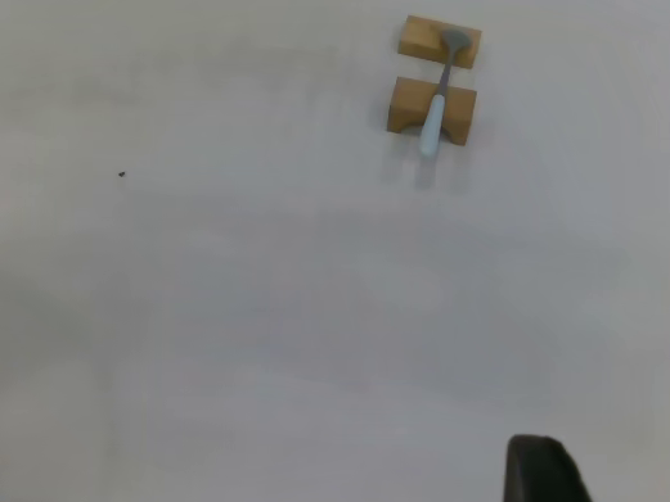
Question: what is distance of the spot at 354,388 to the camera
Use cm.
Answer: Maybe 48.7 centimeters.

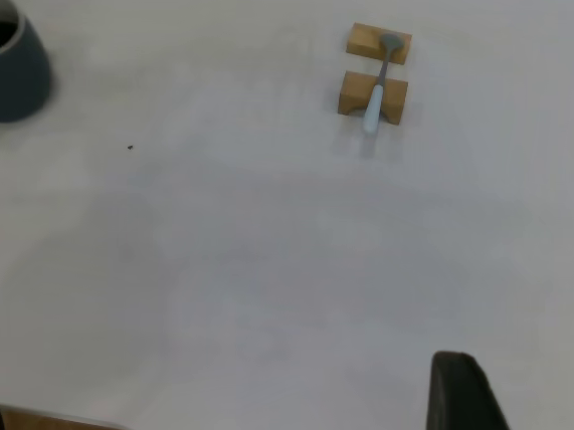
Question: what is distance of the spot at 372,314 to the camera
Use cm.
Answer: Maybe 48.9 centimeters.

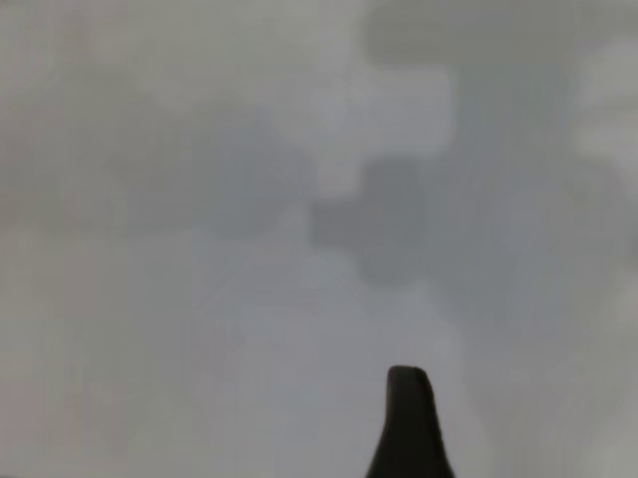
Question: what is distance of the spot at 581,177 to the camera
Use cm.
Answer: Maybe 26.9 centimeters.

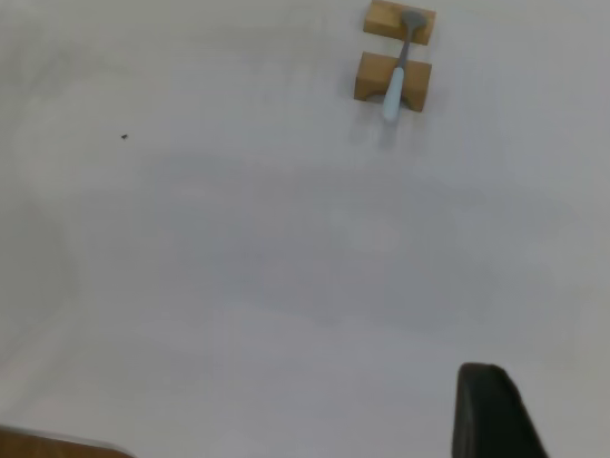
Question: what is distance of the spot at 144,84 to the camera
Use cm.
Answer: Maybe 58.8 centimeters.

